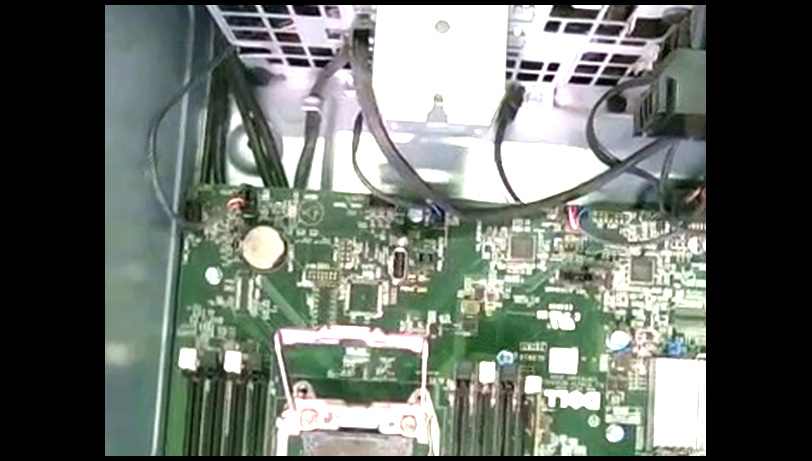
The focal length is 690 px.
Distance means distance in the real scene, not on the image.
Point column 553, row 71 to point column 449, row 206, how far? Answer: 3.5 inches.
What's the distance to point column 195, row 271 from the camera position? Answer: 13.0 inches.
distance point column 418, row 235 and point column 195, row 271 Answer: 4.2 inches.
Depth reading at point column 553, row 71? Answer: 13.3 inches.
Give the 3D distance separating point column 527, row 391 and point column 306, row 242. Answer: 4.9 inches.
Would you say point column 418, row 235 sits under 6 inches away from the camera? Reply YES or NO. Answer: NO.
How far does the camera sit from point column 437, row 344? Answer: 12.7 inches.
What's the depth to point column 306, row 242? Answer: 13.1 inches.
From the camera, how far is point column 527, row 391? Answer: 11.8 inches.
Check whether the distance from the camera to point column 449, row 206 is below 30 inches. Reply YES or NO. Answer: YES.
